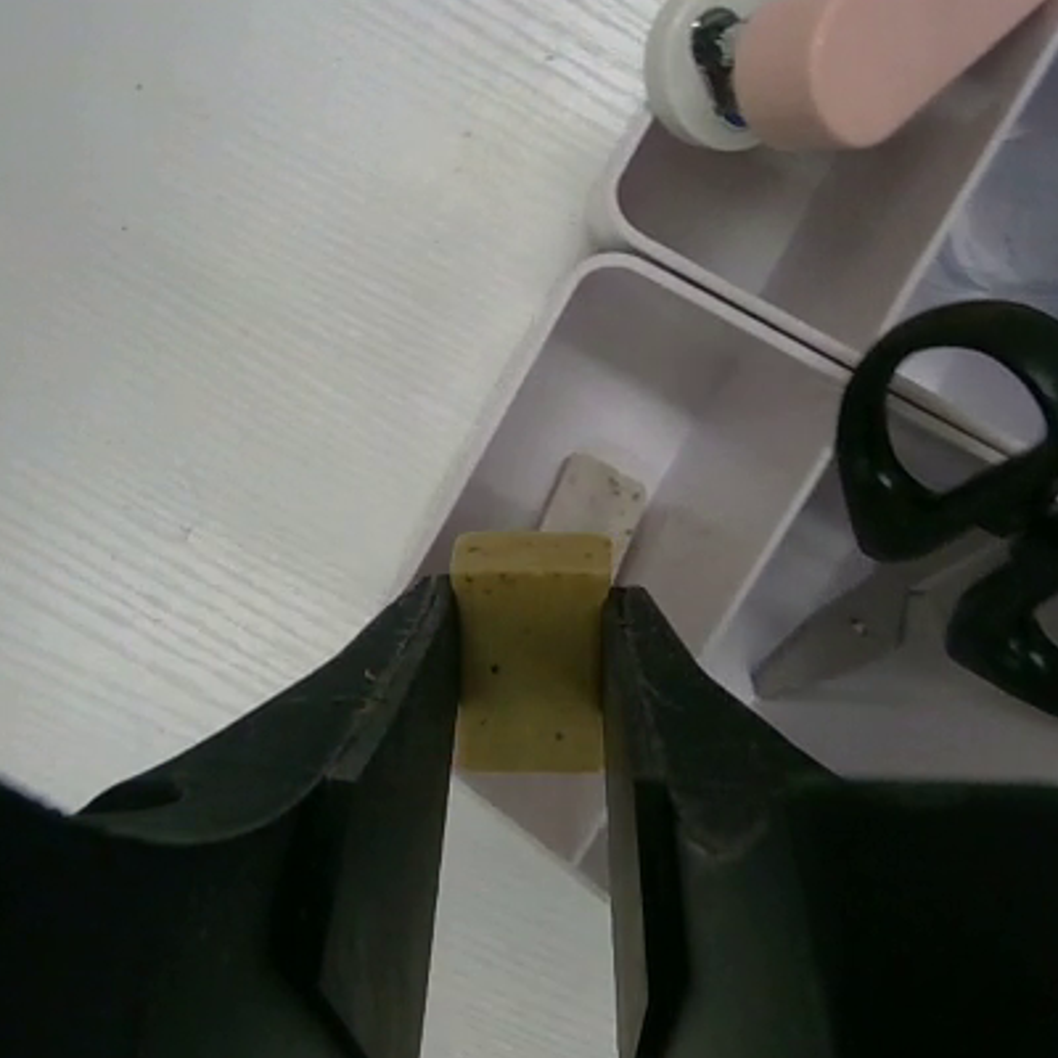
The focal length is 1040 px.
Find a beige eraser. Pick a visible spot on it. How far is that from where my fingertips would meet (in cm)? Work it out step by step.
Where the fingertips would meet: pixel (527, 602), depth ≈ 14.9 cm
Beige eraser: pixel (532, 588), depth ≈ 13.5 cm
Ahead = object depth - fingertip depth = 13.5 - 14.9 = -1.4 cm
Right of the fingertips ≈ 0.1 cm
Down from the fingertips ≈ -0.3 cm
Straight-line distance = √(ahead² + right² + down²) = √((-1.4)² + 0.1² + (-0.3)²) = 1.4 cm
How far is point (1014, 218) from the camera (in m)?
0.185
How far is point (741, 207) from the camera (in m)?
0.239
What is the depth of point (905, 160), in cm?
18.9
